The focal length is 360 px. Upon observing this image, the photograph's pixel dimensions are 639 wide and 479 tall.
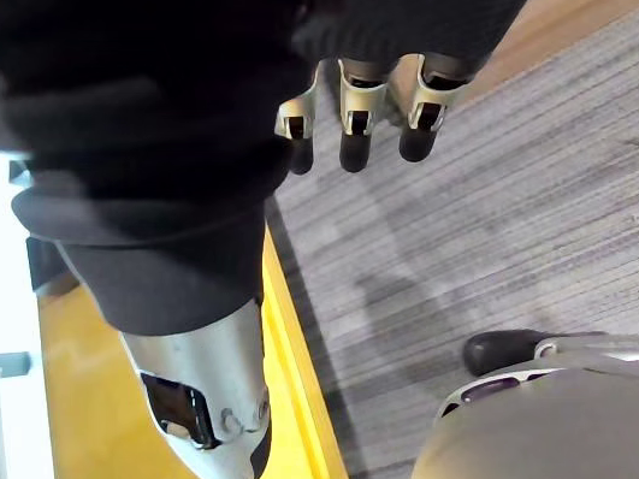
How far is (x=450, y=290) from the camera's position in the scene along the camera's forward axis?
585 mm

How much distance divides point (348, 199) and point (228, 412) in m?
0.624

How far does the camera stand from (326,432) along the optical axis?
1.436 ft

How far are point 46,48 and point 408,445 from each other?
644 millimetres

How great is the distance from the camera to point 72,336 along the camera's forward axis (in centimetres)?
57.4

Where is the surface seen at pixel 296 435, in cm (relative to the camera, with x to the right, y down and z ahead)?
(-2.6, 22.5, 41.8)

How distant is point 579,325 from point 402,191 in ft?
1.039

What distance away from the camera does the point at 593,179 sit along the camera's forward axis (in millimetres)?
543

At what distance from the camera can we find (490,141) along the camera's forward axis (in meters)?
0.605

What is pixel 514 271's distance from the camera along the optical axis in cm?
55.8

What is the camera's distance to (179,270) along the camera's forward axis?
2.13 inches

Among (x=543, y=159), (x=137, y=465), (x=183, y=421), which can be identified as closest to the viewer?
(x=183, y=421)

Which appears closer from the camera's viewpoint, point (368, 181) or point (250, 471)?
point (250, 471)

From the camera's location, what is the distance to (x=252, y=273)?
0.064m

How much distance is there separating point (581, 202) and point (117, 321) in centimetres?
63.5

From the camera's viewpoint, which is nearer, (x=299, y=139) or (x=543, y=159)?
(x=299, y=139)

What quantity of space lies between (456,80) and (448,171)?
514 millimetres

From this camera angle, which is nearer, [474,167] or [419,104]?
[419,104]

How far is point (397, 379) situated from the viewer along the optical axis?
589 mm

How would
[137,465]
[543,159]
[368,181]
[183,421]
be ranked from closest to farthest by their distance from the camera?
1. [183,421]
2. [137,465]
3. [543,159]
4. [368,181]

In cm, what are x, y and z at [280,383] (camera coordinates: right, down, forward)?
(-4.7, 17.3, 43.8)

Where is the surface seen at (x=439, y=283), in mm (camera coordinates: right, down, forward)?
(190, 69, 593)

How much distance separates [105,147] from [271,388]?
0.440 m
